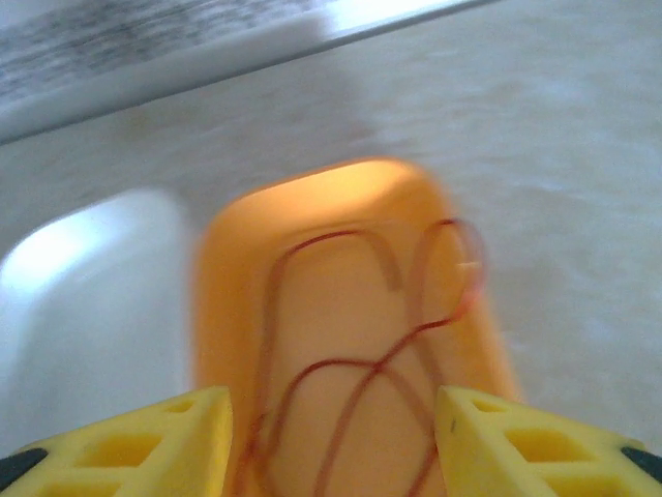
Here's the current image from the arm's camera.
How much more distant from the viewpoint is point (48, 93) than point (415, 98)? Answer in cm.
~9.3 centimetres.

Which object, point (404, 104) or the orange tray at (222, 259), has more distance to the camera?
Point (404, 104).

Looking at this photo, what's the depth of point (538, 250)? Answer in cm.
~27.7 centimetres.

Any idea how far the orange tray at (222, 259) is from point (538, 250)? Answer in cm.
~21.5 centimetres.

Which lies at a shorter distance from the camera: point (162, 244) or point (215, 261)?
Point (215, 261).

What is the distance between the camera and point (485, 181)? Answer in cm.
~30.9 centimetres.

